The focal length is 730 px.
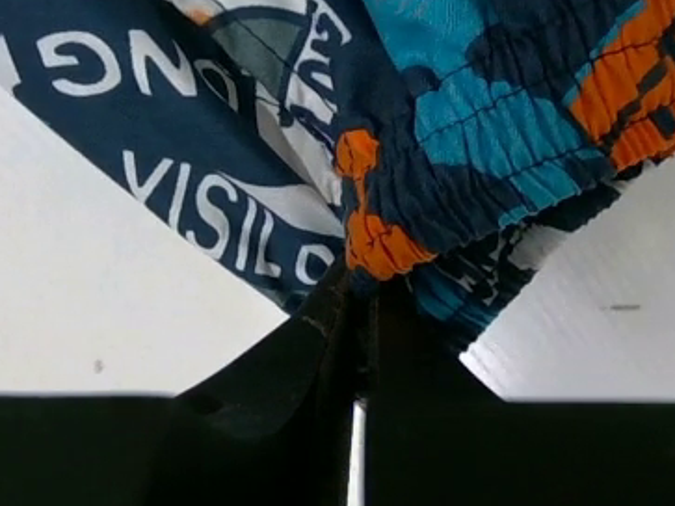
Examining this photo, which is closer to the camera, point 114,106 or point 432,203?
point 432,203

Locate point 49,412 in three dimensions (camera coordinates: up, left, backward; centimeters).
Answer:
(-0.7, 1.3, -3.6)

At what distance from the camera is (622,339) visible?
8.01 inches

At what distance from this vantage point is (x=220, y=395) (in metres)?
0.082

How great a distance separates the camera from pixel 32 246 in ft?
0.744

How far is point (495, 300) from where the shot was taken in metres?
0.144

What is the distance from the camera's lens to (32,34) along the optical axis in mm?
168

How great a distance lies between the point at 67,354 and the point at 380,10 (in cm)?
16.3

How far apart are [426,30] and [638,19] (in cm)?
3.8

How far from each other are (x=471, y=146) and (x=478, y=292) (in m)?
0.032

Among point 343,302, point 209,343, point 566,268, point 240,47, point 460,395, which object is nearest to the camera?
point 460,395

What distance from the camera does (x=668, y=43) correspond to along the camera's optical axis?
0.383 feet

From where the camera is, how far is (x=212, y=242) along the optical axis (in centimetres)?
17.8

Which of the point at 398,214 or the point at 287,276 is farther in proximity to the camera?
the point at 287,276

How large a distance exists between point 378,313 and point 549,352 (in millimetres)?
117

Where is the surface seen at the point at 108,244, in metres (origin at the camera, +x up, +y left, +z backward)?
(0.003, 0.067, -0.221)

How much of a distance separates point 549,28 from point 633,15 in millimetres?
14

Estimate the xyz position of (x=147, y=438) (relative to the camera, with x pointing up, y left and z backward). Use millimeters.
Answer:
(-8, 9, -35)

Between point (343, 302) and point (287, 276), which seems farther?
point (287, 276)

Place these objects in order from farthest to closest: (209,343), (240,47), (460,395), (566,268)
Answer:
(209,343)
(566,268)
(240,47)
(460,395)

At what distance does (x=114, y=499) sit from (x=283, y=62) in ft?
0.457

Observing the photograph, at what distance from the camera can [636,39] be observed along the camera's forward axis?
11.7 centimetres

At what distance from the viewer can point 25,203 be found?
22.0 cm
